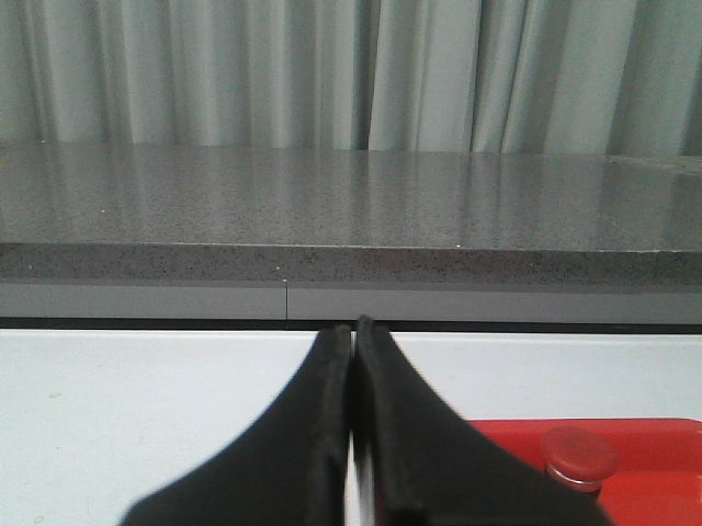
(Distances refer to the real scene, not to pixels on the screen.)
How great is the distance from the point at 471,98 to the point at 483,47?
0.093 meters

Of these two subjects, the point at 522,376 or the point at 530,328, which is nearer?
the point at 522,376

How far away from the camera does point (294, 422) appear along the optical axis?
0.079m

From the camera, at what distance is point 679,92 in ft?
3.227

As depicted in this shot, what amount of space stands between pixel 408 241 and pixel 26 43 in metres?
0.886

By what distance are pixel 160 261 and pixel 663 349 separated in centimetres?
51.6

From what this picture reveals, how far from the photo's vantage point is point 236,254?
0.545 m

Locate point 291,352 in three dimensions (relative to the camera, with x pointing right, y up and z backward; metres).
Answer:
(-0.060, -0.113, -0.534)

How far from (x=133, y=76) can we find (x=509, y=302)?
81.4 centimetres

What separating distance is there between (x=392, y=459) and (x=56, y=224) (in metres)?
0.618

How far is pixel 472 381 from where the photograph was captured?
1.615 ft

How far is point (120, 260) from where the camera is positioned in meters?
0.545

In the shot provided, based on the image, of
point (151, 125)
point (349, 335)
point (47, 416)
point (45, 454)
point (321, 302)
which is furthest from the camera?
point (151, 125)

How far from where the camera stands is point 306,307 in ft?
1.891

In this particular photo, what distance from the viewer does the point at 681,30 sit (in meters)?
0.956

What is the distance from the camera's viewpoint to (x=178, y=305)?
0.569m

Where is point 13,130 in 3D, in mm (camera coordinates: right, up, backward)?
(-656, 209, -1052)

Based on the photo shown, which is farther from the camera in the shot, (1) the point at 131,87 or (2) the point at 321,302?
(1) the point at 131,87

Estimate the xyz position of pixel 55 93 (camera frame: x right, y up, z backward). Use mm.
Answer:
(-559, 273, -1022)

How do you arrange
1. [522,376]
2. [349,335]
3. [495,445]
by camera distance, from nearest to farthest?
[495,445] < [349,335] < [522,376]

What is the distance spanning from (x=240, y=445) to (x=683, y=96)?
1136 millimetres

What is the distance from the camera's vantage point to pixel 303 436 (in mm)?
75

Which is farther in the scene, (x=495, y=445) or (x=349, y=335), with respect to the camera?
(x=349, y=335)
